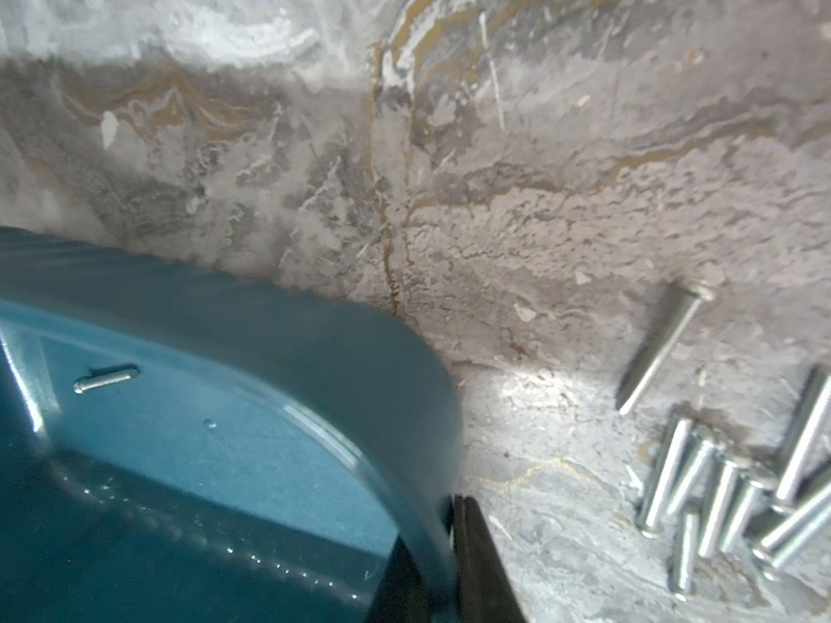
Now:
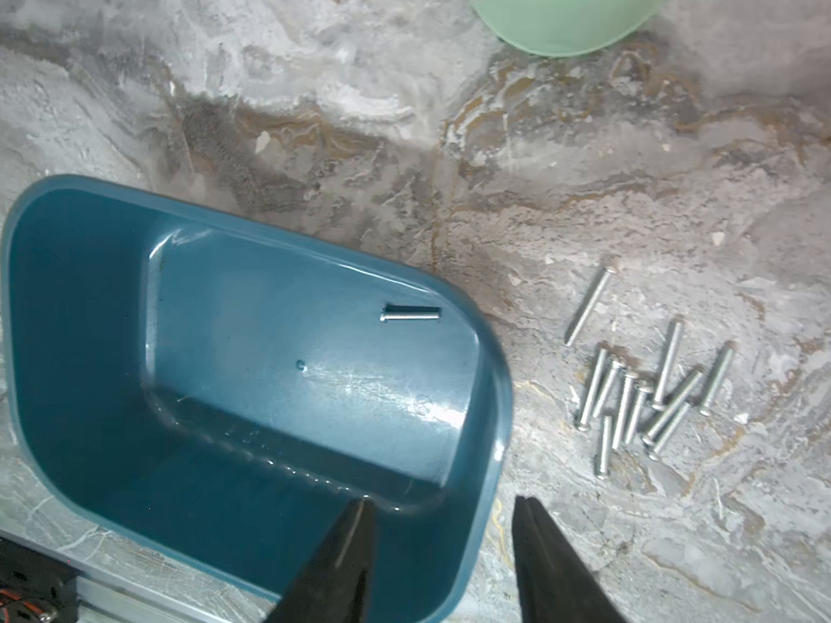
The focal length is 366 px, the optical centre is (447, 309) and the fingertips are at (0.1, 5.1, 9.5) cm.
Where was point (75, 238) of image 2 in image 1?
out of view
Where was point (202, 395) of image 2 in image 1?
[113, 458]
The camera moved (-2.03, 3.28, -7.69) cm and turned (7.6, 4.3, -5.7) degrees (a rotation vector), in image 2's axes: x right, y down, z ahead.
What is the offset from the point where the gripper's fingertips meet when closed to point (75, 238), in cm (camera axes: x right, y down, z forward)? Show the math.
In image 1: out of view, so can't triangulate
Depth by eye ≈ 18.1 cm
Right of the camera ≈ -18.5 cm
Down from the camera ≈ -3.3 cm
Offset = (right, down, depth) - fingertips = (-18.5, -3.3, 18.1) - (0.1, 5.1, 9.5) = (-18.6, -8.4, 8.6) cm
Between the fingers? no
